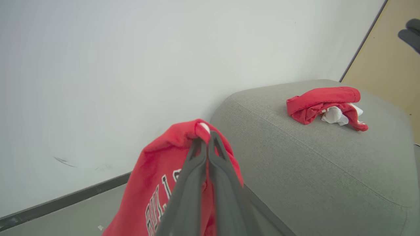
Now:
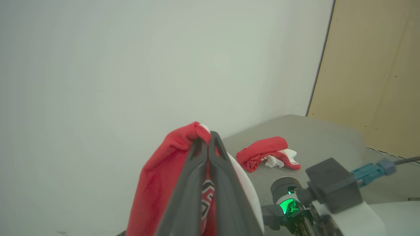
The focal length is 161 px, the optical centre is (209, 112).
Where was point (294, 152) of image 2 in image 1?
[360, 111]
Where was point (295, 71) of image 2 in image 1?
[348, 28]
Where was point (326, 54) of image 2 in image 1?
[382, 17]
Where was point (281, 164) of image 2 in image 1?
[345, 121]
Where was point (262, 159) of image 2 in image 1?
[323, 110]
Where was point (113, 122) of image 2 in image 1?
[136, 22]
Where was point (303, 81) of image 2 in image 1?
[349, 44]
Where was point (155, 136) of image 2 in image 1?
[186, 62]
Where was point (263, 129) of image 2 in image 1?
[304, 86]
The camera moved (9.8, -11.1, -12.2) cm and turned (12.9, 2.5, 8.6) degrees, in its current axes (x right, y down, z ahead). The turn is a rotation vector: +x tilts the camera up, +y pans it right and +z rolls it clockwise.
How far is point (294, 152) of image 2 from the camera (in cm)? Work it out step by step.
Match in image 1: (360, 111)
Lens distortion: too large to triangulate
Estimated depth ≈ 55.6 cm
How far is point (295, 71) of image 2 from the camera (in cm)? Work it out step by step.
Match in image 1: (348, 28)
Lens distortion: too large to triangulate
Estimated depth ≈ 127.9 cm
